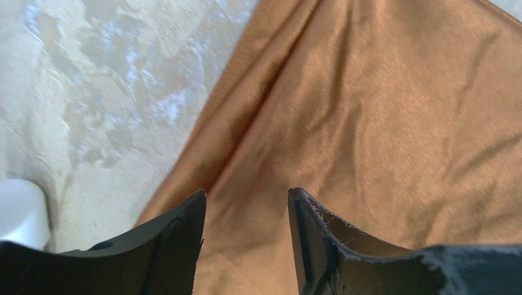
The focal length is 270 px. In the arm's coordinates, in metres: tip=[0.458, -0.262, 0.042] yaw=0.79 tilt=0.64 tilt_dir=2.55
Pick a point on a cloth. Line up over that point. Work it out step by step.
Cloth: pixel (363, 109)
Spot straight below the gripper: (256, 183)
Offset right in the picture ≈ 0.062 m
Offset up in the picture ≈ 0.046 m
Picture right, in the arm's axes = (cos(yaw), sin(yaw)) = (cos(0.79), sin(0.79)) = (0.704, 0.710)
Picture up, in the arm's axes = (-sin(yaw), cos(yaw)) = (-0.710, 0.704)
Move = offset right × picture right + offset up × picture up = 0.062 × (0.704, 0.710) + 0.046 × (-0.710, 0.704) = (0.011, 0.076) m
New position = tip + move = (0.458, -0.262) + (0.011, 0.076) = (0.469, -0.186) m
Distance to move = √(0.011² + 0.076²) = 0.077 m
Lined up before the move (within 0.02 m)? 0.077 ≥ 0.02, so no
